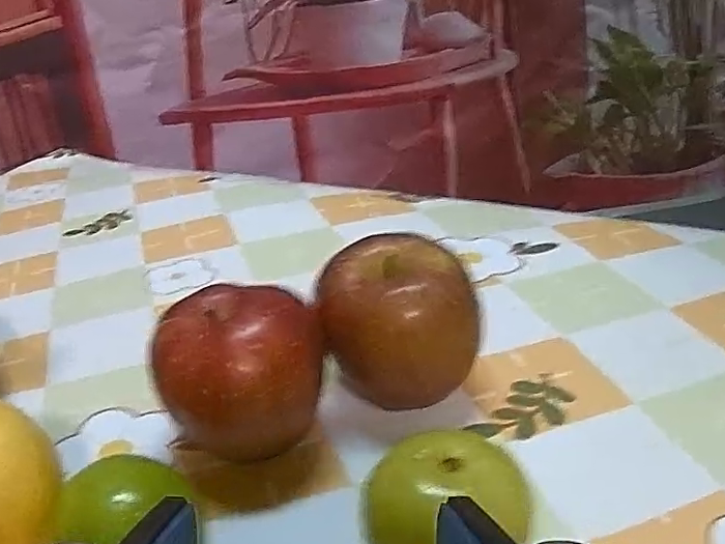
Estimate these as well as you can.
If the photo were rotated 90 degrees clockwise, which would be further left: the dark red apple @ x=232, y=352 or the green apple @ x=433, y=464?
the green apple
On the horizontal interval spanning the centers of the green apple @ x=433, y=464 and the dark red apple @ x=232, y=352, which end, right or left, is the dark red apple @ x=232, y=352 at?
left
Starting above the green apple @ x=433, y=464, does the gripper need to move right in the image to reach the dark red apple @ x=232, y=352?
no
